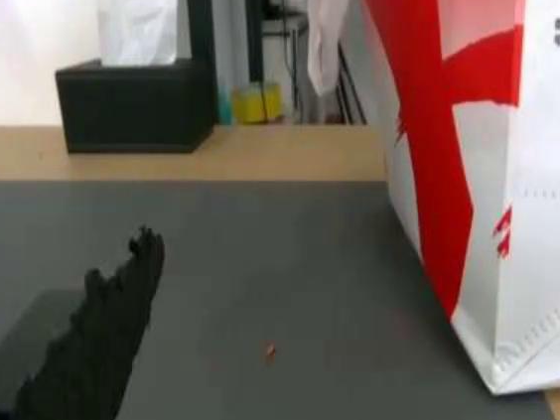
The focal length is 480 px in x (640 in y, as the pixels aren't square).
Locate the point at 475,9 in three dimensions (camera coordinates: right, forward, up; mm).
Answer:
(106, 259, 82)

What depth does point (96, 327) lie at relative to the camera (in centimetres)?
9.3

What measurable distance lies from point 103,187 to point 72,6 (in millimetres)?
379

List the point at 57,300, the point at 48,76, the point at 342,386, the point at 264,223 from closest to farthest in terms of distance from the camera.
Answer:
the point at 57,300, the point at 342,386, the point at 264,223, the point at 48,76

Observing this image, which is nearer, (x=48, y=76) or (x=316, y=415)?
(x=316, y=415)

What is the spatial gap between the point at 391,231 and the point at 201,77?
1.376 ft

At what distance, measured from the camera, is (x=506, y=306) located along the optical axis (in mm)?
270

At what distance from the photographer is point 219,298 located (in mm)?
415

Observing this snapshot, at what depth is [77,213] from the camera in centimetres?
57.9

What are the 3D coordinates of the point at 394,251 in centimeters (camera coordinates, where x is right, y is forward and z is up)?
(11.2, 46.2, -3.1)

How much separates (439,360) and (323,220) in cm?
22.9

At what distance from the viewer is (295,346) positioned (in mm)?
353

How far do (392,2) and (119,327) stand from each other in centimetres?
26.9

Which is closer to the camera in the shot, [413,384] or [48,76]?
[413,384]

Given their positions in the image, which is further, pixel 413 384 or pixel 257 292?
pixel 257 292

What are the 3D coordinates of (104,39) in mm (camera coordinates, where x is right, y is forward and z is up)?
(-274, 810, 201)

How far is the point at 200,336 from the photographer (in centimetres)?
37.1

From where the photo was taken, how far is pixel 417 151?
0.315 m

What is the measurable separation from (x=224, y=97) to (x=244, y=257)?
684mm

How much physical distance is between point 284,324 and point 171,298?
10.6 cm

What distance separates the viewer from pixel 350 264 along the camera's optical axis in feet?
1.467

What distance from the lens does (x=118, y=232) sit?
53.5cm

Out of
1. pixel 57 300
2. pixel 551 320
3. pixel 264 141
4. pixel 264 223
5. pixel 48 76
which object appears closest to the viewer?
pixel 57 300
